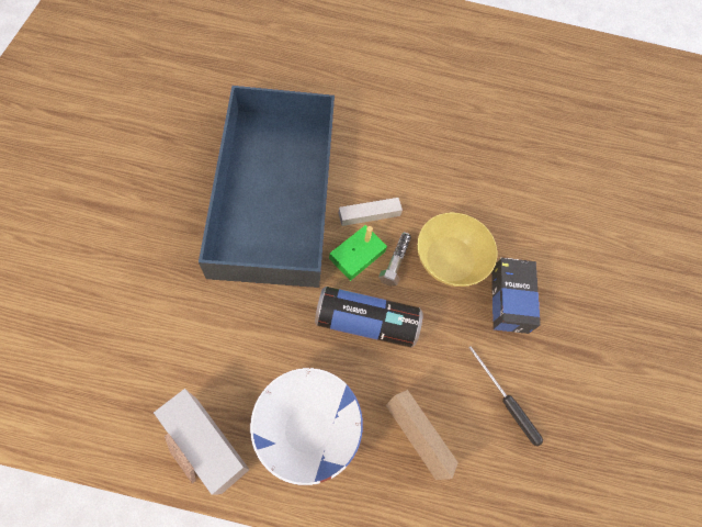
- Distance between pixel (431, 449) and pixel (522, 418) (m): 0.150
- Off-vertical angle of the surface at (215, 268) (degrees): 2
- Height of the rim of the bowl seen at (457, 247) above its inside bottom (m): 0.035
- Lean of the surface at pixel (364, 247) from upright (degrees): 89
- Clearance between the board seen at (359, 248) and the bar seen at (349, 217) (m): 0.014
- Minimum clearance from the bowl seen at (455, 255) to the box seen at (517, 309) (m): 0.007
